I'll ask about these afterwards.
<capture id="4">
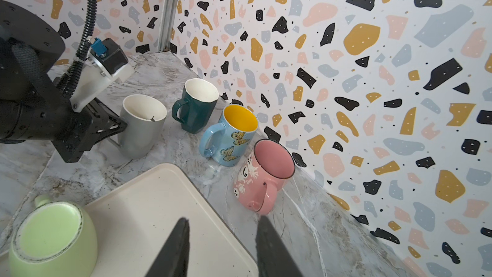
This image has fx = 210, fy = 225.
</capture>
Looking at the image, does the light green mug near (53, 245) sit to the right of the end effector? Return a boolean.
false

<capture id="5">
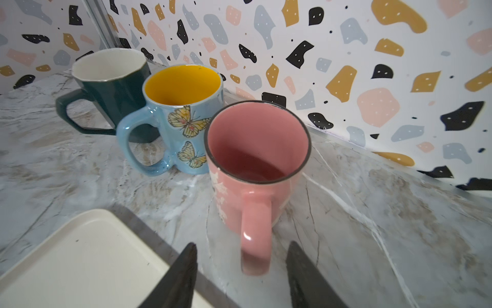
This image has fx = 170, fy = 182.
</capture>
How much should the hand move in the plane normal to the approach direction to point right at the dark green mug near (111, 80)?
The move is 0.144 m to the left and 0.068 m up.

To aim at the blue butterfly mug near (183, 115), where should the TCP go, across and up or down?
The offset is 0.055 m to the left and 0.042 m up.

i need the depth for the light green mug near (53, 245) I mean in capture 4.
I'd say 0.209 m.

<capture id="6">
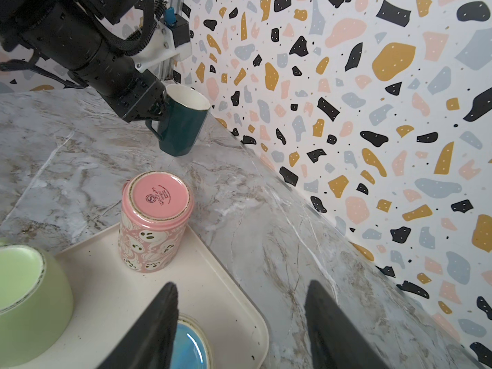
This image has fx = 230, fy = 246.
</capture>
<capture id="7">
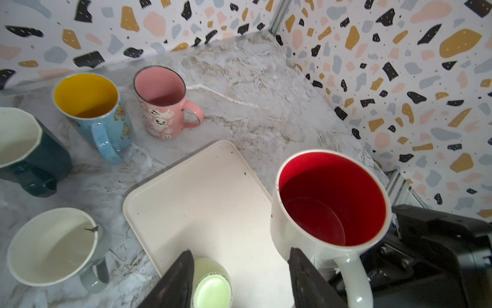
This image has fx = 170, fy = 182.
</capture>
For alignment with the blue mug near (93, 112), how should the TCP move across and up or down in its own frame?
Correction is 0.273 m to the left and 0.022 m up.

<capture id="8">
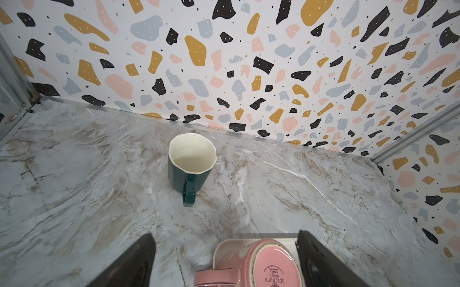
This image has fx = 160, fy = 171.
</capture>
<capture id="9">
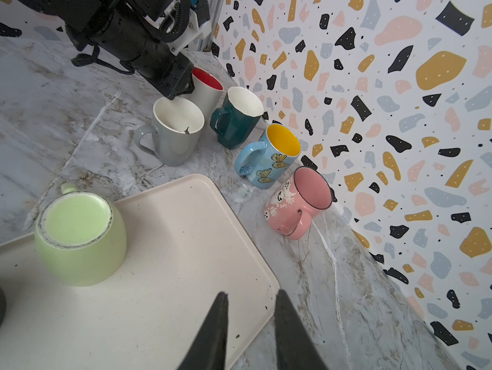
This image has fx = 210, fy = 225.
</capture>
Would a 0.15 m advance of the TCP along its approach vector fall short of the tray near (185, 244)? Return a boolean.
true

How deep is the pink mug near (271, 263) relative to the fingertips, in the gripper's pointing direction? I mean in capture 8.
0.065 m in the pointing direction.

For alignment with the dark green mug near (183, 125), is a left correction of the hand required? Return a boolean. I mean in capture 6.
true

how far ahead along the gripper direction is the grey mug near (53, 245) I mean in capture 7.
Approximately 0.119 m.

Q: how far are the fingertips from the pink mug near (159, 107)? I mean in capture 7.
About 0.288 m.

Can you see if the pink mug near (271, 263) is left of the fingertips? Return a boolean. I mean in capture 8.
false

